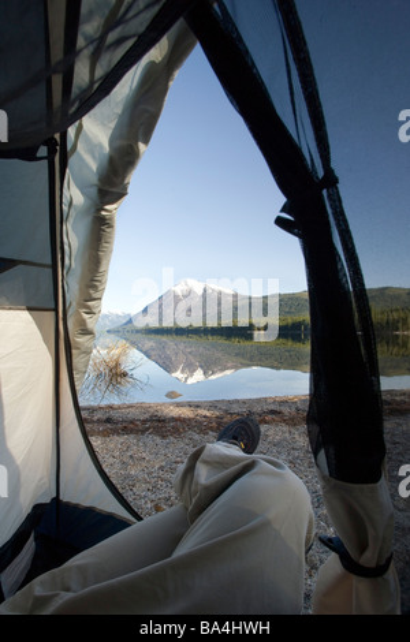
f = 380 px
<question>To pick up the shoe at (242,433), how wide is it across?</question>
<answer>It measures about 10.4 centimetres.</answer>
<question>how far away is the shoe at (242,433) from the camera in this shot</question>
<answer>The camera is 120.6 centimetres from the shoe at (242,433).</answer>
